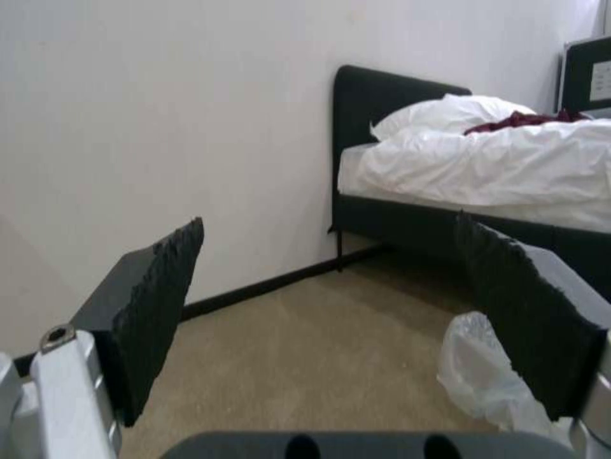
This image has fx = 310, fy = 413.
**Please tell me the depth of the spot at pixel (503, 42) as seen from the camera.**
2.74 m.

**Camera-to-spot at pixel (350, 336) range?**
1.16 m.

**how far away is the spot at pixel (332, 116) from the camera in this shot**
1.70 m.

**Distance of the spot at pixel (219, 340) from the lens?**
1.15 m.

